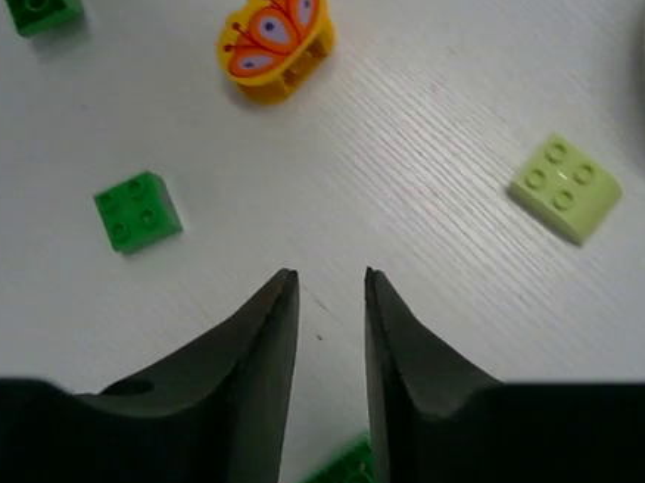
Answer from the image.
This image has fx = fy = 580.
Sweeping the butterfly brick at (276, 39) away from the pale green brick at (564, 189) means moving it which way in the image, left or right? left
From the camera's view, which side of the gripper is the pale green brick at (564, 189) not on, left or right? left
